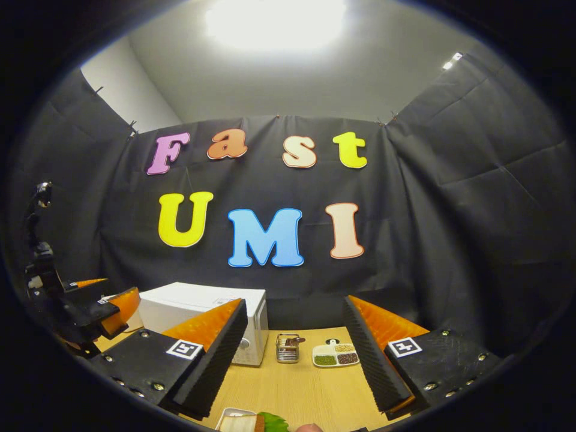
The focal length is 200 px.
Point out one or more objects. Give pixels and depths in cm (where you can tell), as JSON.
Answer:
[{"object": "microwave oven", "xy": [197, 308], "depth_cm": 44.1}, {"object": "table", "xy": [305, 390]}, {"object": "small metal holder", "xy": [288, 348], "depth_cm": 44.7}, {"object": "white plate", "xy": [225, 413]}]

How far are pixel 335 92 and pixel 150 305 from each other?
2.758 metres

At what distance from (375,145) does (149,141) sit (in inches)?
59.59

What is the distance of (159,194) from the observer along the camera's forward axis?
0.895 meters

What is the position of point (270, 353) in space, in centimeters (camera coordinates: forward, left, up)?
(50.2, 6.5, -53.4)

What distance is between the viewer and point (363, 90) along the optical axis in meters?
1.790

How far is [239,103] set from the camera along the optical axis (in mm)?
2158

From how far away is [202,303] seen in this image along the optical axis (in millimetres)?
494

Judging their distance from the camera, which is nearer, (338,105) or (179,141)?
(179,141)

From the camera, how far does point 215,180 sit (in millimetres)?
936

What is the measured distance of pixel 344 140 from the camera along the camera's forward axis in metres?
1.037

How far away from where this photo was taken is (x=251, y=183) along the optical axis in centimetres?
94.2

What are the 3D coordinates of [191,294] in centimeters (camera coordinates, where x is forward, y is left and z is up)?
(57.5, 34.8, -31.5)

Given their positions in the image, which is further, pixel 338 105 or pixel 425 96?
pixel 338 105

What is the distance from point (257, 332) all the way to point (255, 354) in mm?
83

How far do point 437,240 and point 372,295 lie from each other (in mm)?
429

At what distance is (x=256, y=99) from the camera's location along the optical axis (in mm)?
2105

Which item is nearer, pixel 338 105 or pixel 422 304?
pixel 422 304
